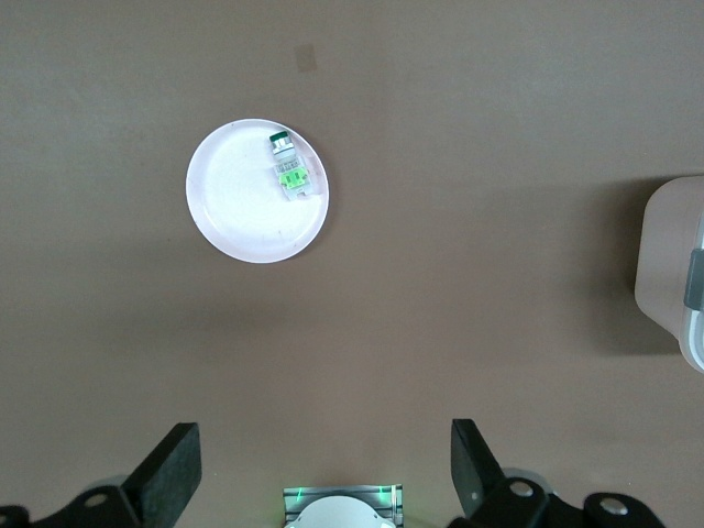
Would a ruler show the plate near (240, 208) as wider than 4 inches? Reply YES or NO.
YES
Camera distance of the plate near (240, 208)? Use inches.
22.4 inches
